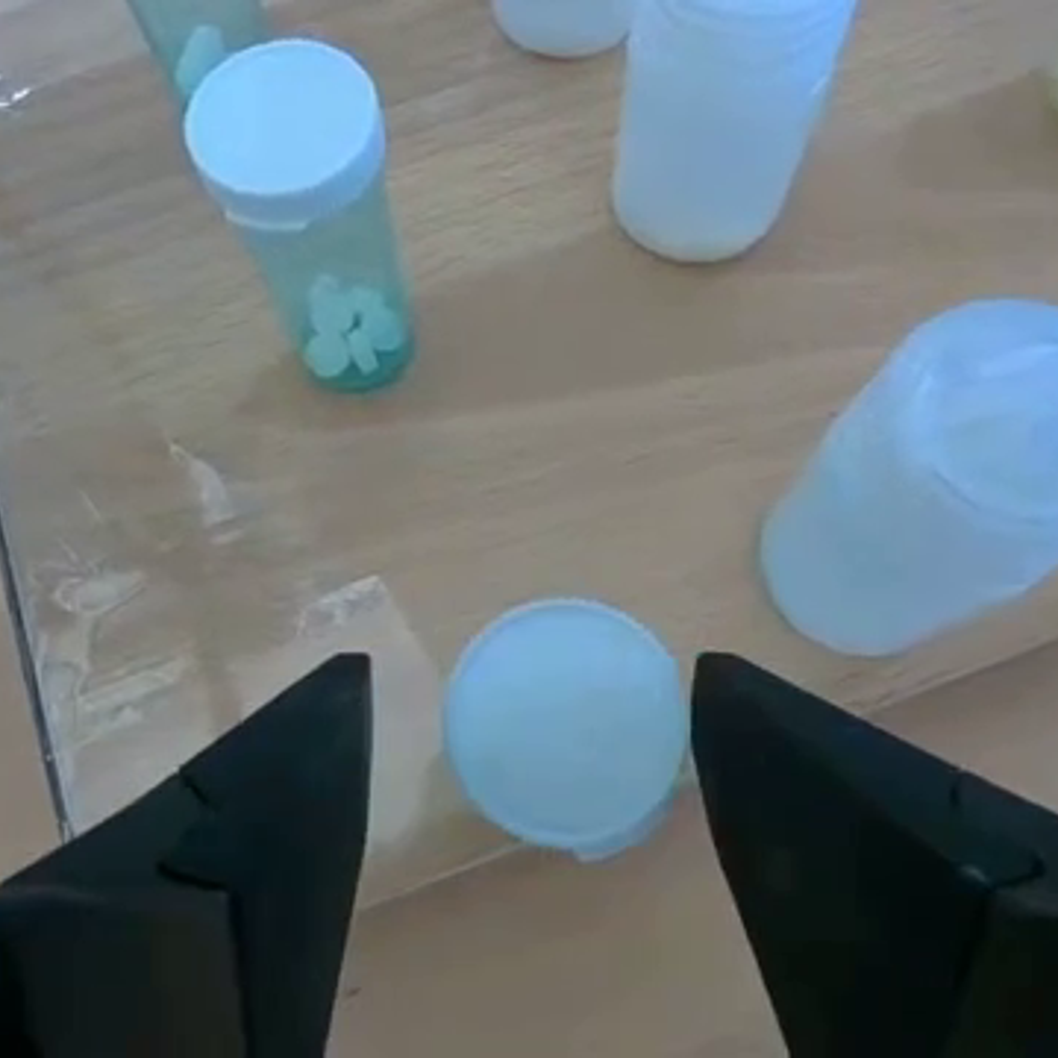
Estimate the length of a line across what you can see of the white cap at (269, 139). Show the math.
Real span ≈ 2.6 cm
Opposite edges: (200, 175), (373, 88)
Span in pixels = √((373 − 200)² + (175 − 88)²) = 194 px
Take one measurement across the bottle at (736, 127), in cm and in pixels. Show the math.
Real span ≈ 3.1 cm
Opposite edges: (622, 115), (809, 135)
Span in pixels = √((809 − 622)² + (135 − 115)²) = 188 px
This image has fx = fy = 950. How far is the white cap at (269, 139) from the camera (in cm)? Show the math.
Distance = focal length × real span ÷ span in pixels = 950 × 2.6 ÷ 194 = 12.7 cm
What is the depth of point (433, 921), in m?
0.193
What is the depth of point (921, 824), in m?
0.065
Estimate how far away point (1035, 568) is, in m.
0.113
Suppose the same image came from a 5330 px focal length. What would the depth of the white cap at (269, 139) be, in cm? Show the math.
Distance = focal length × real span ÷ span in pixels = 5330 × 2.6 ÷ 194 = 71.4 cm
